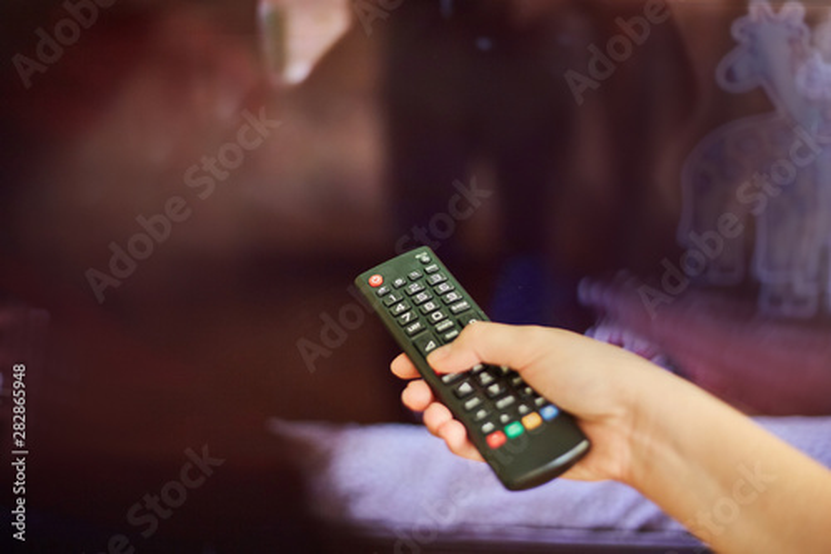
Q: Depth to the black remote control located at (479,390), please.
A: Approx. 73 cm.
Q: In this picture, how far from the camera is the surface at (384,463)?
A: Approx. 77 cm.
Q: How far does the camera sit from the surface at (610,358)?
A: Approx. 74 cm.
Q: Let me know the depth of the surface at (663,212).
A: Approx. 78 cm.
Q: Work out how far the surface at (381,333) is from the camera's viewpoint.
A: Approx. 78 cm.
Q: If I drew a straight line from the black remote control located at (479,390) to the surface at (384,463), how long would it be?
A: Approx. 8 cm.
